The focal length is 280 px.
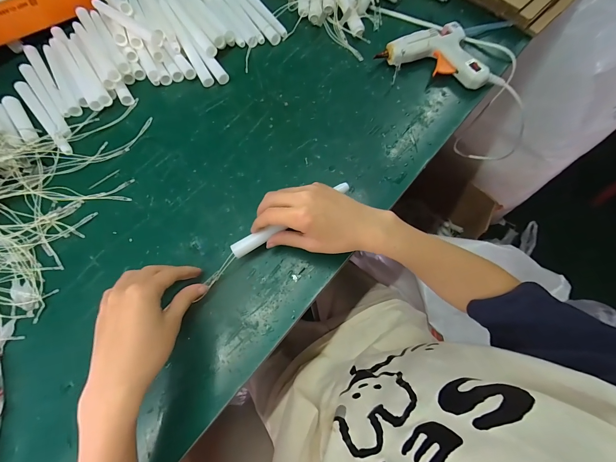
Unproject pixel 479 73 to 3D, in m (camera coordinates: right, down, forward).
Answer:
(0.227, -0.209, 0.370)

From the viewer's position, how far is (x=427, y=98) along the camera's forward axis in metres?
0.39

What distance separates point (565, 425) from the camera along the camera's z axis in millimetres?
163

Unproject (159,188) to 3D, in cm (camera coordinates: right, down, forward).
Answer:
(-19.6, -5.5, 36.9)

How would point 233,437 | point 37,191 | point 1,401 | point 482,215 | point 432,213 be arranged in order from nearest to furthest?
1. point 1,401
2. point 37,191
3. point 233,437
4. point 482,215
5. point 432,213

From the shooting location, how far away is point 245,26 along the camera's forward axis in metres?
0.42

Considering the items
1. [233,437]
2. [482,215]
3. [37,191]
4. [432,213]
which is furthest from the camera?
[432,213]

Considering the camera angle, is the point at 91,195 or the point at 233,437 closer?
the point at 91,195

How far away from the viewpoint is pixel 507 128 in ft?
2.27

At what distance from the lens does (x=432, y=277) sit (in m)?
0.32

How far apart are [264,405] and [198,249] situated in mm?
361

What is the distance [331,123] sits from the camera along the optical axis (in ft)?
1.26

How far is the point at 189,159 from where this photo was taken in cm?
38.0

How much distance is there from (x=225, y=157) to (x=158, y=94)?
152 millimetres

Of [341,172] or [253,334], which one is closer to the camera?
[253,334]

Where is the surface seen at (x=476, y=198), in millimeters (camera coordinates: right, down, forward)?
(503, -96, 831)

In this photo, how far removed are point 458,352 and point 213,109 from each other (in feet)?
1.44

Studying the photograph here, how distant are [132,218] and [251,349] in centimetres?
22.5

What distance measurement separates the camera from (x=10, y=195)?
1.175ft

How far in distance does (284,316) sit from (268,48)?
1.294ft

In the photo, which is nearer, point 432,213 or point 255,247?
point 255,247

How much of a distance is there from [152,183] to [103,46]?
0.23 metres

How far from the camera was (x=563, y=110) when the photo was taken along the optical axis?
607mm
